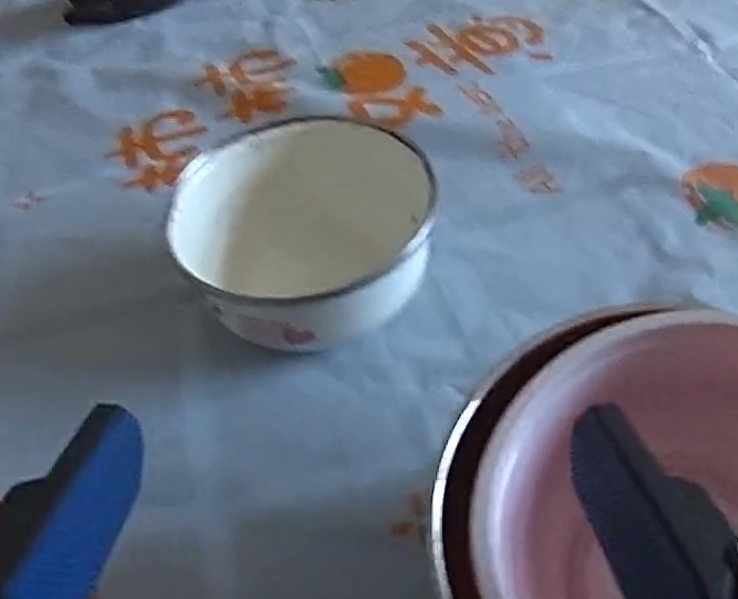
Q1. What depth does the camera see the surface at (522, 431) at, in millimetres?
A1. Looks like 169mm.

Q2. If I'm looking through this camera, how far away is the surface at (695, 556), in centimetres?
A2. About 7.5cm.

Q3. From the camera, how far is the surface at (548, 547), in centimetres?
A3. Close to 17.2cm.

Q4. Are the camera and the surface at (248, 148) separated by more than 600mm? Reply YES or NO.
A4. NO

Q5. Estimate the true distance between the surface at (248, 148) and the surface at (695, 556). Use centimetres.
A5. Around 25.0cm.

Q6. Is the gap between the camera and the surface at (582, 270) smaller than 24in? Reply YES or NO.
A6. YES

